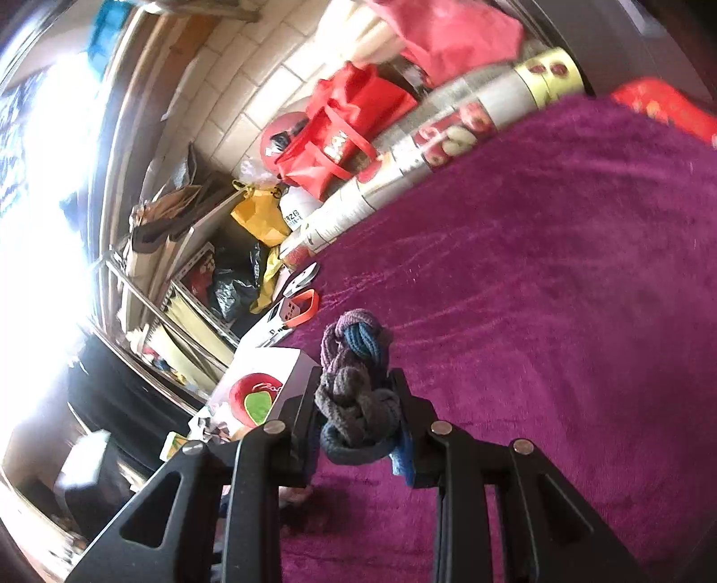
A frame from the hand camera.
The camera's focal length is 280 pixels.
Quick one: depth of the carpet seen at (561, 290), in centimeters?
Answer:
15.3 centimeters, roughly.
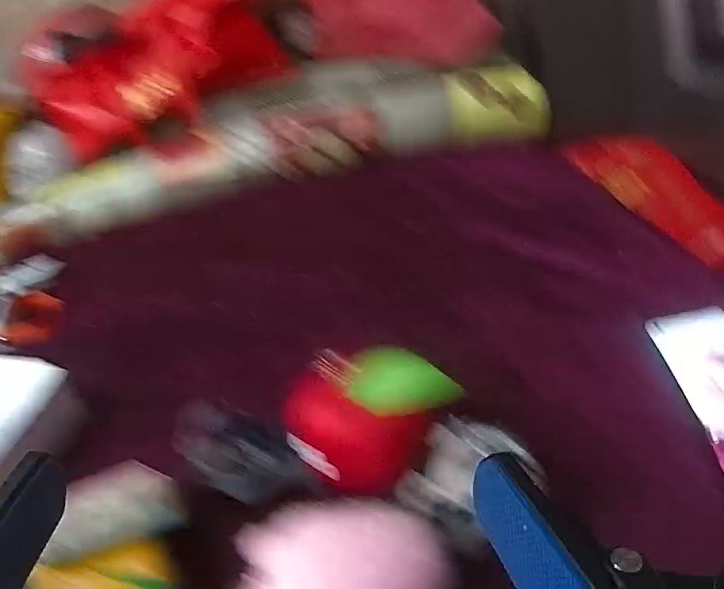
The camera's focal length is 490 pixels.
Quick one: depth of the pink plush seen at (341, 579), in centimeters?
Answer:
15.1 centimeters, roughly.
